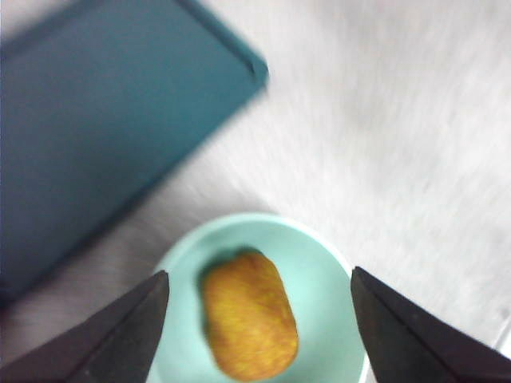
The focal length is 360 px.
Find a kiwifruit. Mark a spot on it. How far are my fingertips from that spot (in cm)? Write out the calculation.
Where the fingertips would meet: pixel (264, 279), depth ≈ 12.3 cm
Kiwifruit: pixel (249, 315), depth ≈ 19.9 cm
Ahead = object depth − fingertip depth = 19.9 − 12.3 = 7.6 cm
Right of the fingertips ≈ -0.8 cm
Down from the fingertips ≈ 3.8 cm
Straight-line distance = √(ahead² + right² + down²) = √(7.6² + (-0.8)² + 3.8²) = 8.5 cm
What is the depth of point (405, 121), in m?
0.314
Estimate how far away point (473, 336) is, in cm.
26.2
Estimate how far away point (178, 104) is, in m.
0.281
